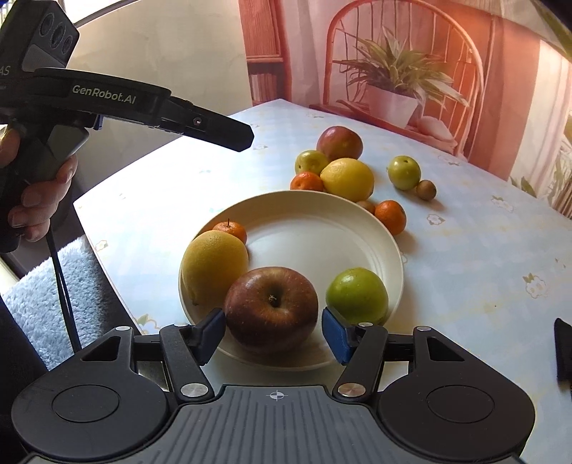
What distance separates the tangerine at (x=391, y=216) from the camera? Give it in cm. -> 25.6cm or so.
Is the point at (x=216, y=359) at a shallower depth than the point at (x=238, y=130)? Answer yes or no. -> no
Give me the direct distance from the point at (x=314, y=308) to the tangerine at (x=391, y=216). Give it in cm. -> approx 17.1cm
